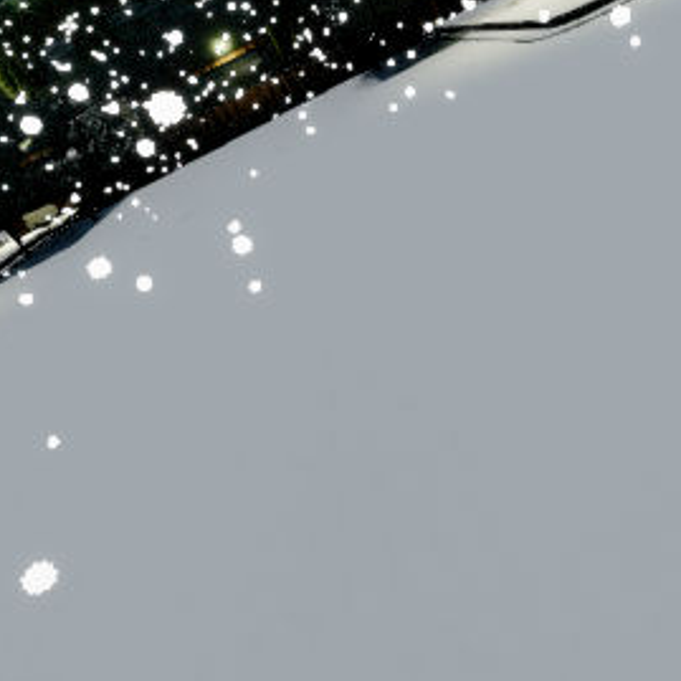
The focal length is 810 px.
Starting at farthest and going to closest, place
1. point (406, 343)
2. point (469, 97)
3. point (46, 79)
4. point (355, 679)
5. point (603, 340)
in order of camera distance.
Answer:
point (46, 79), point (469, 97), point (406, 343), point (603, 340), point (355, 679)

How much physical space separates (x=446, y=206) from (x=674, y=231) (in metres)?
3.35

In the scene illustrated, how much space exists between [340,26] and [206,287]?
21.0 m

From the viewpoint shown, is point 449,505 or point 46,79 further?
point 46,79

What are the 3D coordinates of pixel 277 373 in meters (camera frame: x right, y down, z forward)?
(-0.42, 0.21, 6.25)

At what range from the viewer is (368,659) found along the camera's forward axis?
124 inches

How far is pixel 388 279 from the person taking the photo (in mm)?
6733

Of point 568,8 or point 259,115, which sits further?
point 259,115

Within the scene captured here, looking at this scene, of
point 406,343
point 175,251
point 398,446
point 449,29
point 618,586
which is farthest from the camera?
point 449,29

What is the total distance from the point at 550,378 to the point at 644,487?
3.58 ft

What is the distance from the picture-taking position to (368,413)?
15.8 feet

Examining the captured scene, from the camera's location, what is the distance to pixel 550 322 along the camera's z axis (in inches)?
177

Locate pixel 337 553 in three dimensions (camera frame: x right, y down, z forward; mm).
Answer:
(25, 919, 3829)

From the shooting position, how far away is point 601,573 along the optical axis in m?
2.78

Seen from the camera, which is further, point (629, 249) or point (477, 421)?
point (629, 249)

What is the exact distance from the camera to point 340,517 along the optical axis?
13.3 feet

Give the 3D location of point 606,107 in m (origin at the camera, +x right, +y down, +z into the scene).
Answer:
(2.75, -2.41, 7.83)

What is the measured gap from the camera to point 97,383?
8773mm

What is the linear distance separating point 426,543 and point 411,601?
0.30 metres

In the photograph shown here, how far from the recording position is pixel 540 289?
4.94 metres

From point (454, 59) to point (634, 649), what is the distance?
1765cm

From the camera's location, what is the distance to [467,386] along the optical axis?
14.5 feet

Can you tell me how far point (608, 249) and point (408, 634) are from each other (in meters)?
2.80
